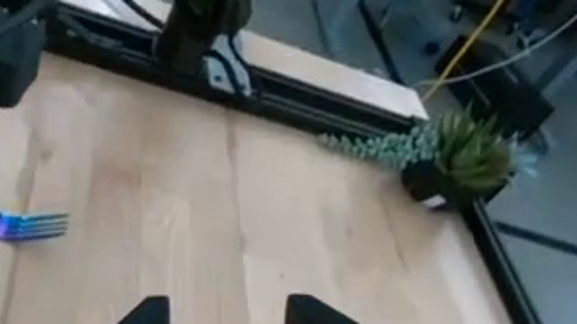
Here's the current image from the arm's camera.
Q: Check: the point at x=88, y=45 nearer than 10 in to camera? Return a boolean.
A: false
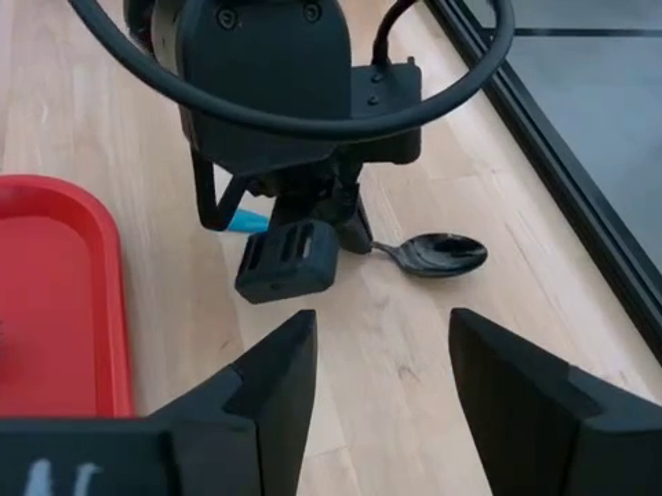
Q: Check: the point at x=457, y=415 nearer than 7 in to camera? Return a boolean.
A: false
